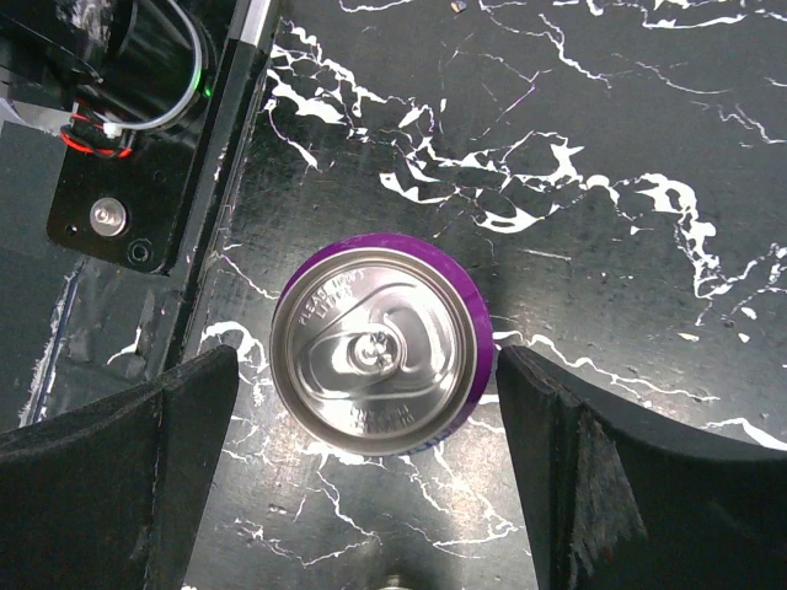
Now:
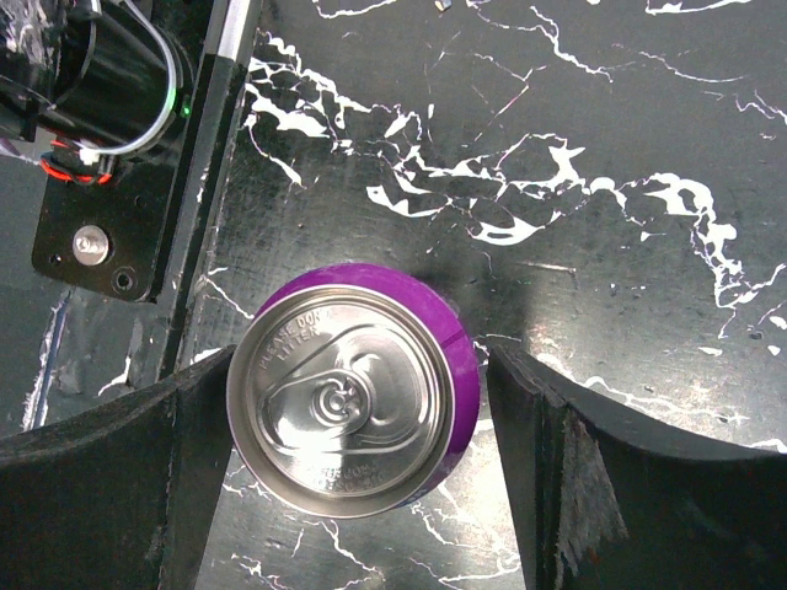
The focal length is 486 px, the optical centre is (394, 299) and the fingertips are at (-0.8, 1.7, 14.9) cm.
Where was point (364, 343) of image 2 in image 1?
[396, 300]
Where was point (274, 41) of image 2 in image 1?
[297, 30]
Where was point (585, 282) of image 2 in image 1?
[579, 270]
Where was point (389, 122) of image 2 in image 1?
[403, 113]
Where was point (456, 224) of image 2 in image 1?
[463, 211]
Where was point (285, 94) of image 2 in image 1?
[306, 81]
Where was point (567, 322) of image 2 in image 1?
[561, 306]
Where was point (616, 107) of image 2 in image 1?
[613, 111]
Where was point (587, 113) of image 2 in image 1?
[586, 115]
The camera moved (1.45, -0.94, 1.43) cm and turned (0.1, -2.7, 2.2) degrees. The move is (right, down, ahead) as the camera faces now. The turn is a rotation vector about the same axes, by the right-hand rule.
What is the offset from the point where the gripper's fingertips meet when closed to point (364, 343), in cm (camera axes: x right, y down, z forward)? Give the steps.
Match in image 1: (396, 300)
Lens distortion: small
With the camera's turn undone = (396, 300) rotated by (-0.1, 2.7, -2.2) degrees = (419, 300)
Parallax in x = 419 - 364 = 55 px
Pixels from centre = 419 - 394 = 25 px
Depth = (focal length * move right - pixels from centre * move ahead) / parallax = (486 * 1.45 - 25 * 1.43) / 55 = (704.7 - 35.75) / 55 = 668.95 / 55 = 12.2 cm
Right of the camera = (x - centre x) * depth / focal length = (364 - 394) * 12.2 / 486 = -0.8 cm
Down from the camera = (y - centre y) * depth / focal length = (343 - 299) * 12.2 / 486 = 1.1 cm
Offset = (right, down, depth) - fingertips = (-0.8, 1.1, 12.2) - (-0.8, 1.7, 14.9) = (0.0, -0.6, -2.7) cm
If I closed now, would that point be between the fingertips? no
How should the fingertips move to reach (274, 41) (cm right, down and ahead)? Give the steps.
Match in image 1: (297, 30)
Lens distortion: small
With the camera's turn undone = (297, 30) rotated by (-0.1, 2.7, -2.2) degrees = (311, 37)
Parallax in x = 311 - 274 = 37 px
Pixels from centre = 311 - 394 = -83 px
Depth = (focal length * move right - pixels from centre * move ahead) / parallax = (486 * 1.45 - (-83) * 1.43) / 37 = (704.7 - (-118.69)) / 37 = 823.39 / 37 = 22.3 cm
Right of the camera ≈ -5.6 cm
Down from the camera ≈ -12.0 cm
Offset = (right, down, depth) - fingertips = (-5.6, -12.0, 22.3) - (-0.8, 1.7, 14.9) = (-4.8, -13.7, 7.4) cm
If I closed now, would that point be between the fingertips? no
